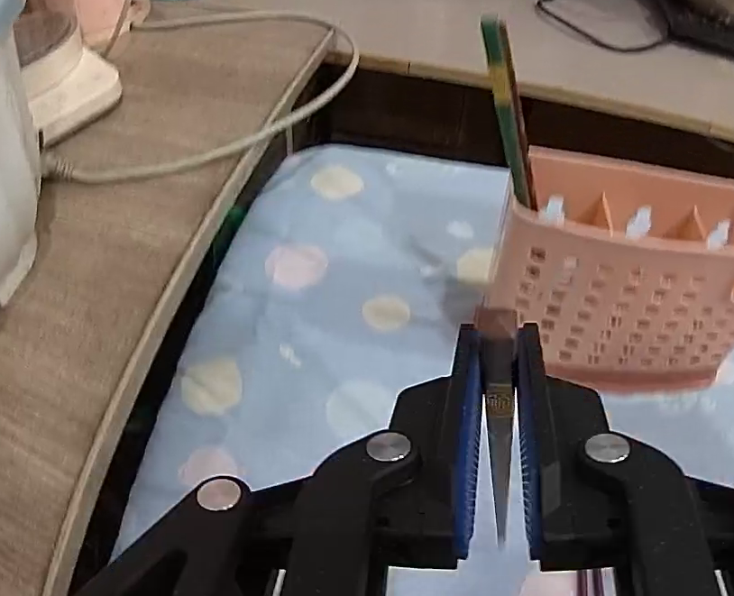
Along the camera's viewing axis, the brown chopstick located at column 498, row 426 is 12.6 centimetres out.
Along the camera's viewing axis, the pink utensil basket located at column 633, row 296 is 28.4 centimetres out.
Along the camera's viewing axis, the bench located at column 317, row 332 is 39.1 centimetres out.
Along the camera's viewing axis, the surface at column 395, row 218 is 46.2 centimetres out.
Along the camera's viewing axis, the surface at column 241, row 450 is 33.5 centimetres out.
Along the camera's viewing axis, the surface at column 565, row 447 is 8.1 centimetres out.
